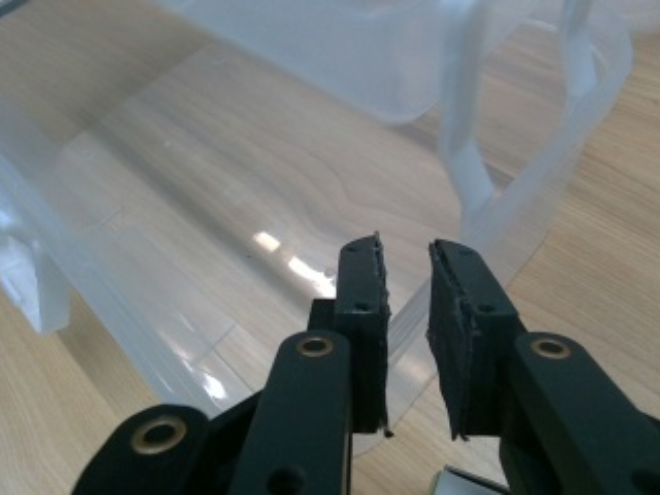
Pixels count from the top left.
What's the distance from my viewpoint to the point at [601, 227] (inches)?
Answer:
8.6 in
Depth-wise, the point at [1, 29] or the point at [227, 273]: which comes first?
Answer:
the point at [227, 273]
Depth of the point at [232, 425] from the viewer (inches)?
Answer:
2.6 in
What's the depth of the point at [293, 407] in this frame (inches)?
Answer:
2.3 in
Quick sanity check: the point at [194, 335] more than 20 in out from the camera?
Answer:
no
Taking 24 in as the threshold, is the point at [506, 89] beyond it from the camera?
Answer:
no
